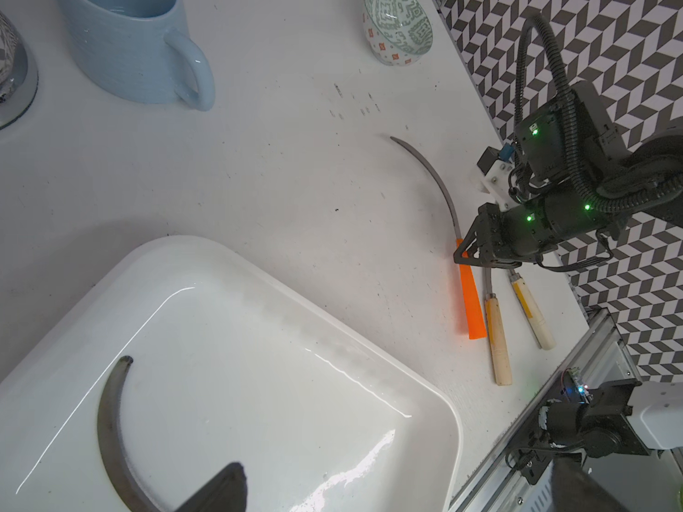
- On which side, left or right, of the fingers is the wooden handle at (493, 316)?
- I'd say right.
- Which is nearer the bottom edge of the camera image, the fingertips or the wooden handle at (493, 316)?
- The fingertips are nearer the bottom of the camera image than the wooden handle at (493, 316).
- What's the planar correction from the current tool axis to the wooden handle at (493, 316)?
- Go 6.9 in right and 6.4 in down.
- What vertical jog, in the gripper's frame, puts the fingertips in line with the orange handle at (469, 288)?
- It's 4.5 in down.
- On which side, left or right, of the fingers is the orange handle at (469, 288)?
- I'd say right.
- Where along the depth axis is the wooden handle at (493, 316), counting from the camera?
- It's about 19.3 in away.
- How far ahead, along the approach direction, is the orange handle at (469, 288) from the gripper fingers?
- It's 14.0 in.
